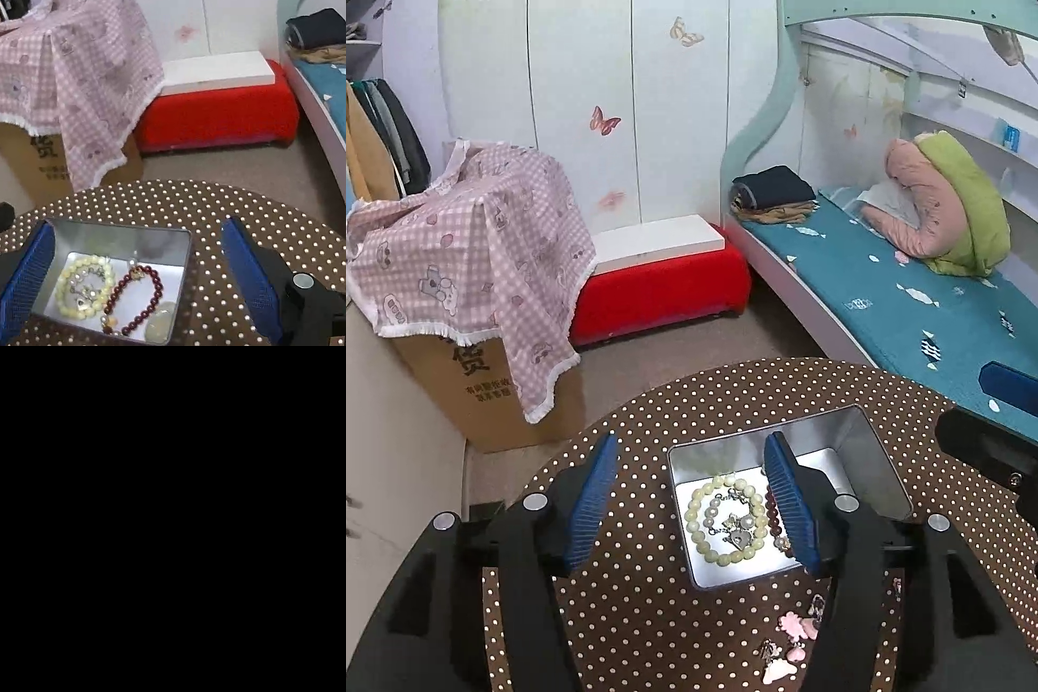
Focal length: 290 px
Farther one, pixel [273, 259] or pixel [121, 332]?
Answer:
Looks like pixel [121, 332].
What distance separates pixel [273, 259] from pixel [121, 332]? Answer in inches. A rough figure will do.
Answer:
approx 8 in
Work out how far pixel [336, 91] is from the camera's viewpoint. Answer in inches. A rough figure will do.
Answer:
Maybe 37 in.
